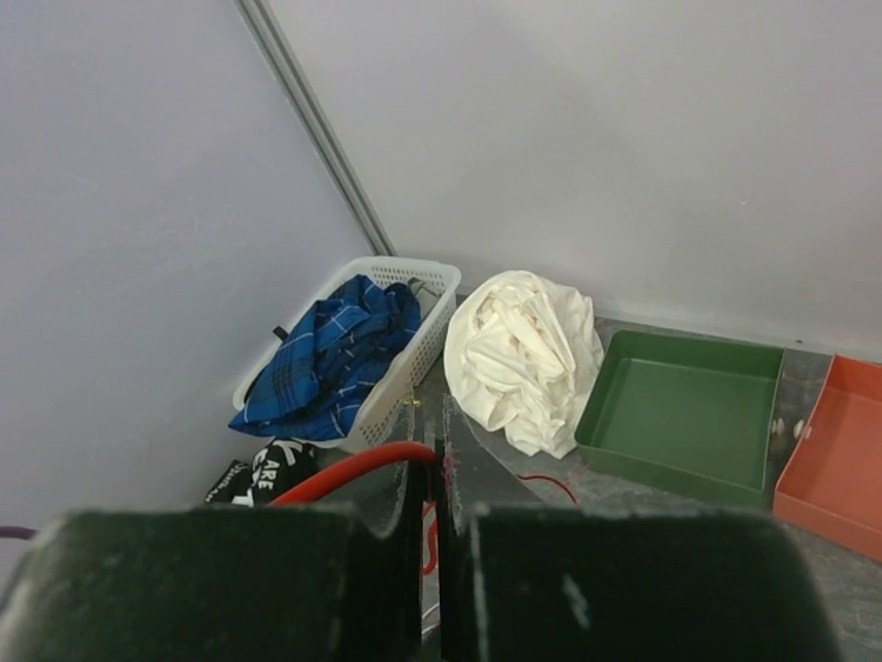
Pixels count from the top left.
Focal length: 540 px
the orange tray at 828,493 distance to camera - 54.6 centimetres.
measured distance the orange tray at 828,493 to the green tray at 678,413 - 16.9 centimetres.
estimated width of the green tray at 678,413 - 20.6 centimetres.
